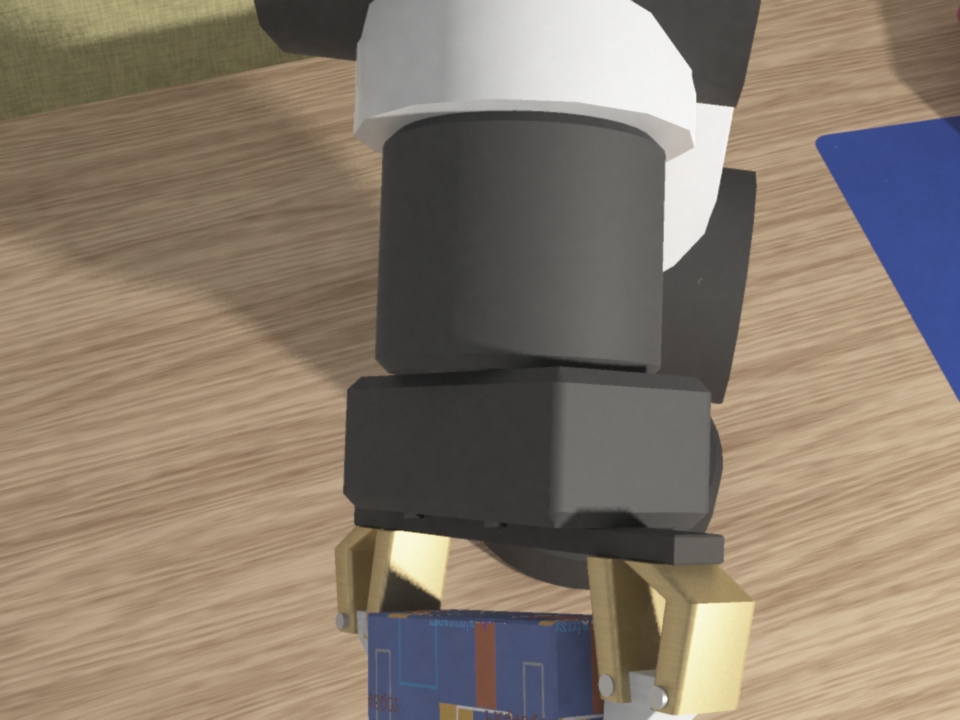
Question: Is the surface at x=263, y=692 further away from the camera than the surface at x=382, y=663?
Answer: yes

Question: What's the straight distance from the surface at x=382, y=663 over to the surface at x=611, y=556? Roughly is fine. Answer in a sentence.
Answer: The distance of the surface at x=382, y=663 from the surface at x=611, y=556 is about 0.09 m.

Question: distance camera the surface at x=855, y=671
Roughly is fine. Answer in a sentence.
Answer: The distance from the camera to the surface at x=855, y=671 is 0.70 m.

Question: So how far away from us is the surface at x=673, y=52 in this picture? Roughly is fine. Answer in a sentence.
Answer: In this image, the depth of the surface at x=673, y=52 is roughly 0.32 m.

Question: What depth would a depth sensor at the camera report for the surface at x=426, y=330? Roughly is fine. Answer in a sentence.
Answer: The depth of the surface at x=426, y=330 is 0.31 m.

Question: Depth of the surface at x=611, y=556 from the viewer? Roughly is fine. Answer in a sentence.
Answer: From the viewpoint of this photo, the surface at x=611, y=556 is 0.29 m away.

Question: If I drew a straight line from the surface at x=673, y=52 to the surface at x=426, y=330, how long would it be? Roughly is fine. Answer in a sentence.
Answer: The estimated distance from the surface at x=426, y=330 to the surface at x=673, y=52 is 0.08 m.

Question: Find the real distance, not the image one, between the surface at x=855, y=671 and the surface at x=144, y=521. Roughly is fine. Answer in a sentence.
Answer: distance from the surface at x=855, y=671 to the surface at x=144, y=521 is roughly 0.37 m

